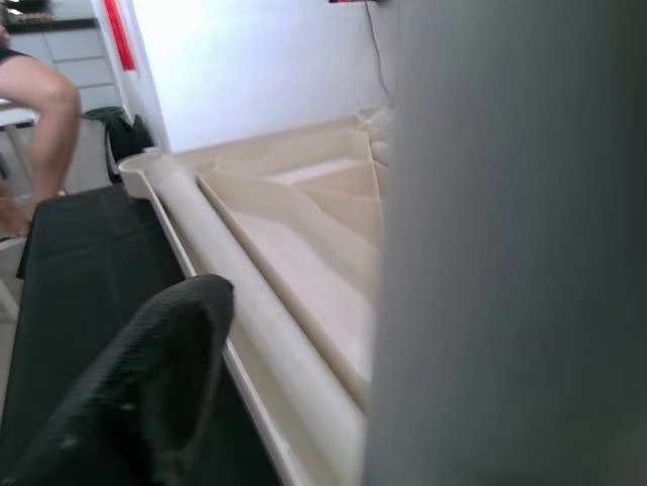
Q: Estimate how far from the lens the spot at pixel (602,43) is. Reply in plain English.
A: It's about 12.3cm away.
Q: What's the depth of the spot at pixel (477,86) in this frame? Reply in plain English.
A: Roughly 8.1cm from the viewpoint.
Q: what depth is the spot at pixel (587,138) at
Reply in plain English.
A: I'd say 7.0cm.
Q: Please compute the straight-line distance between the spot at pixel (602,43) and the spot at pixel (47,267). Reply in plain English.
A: 42.0cm or so.
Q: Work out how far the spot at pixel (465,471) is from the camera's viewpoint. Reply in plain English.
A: Depth: 9.7cm.
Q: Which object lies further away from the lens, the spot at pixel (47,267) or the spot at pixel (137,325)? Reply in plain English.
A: The spot at pixel (47,267) is more distant.
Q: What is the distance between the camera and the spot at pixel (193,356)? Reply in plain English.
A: About 7.9cm.
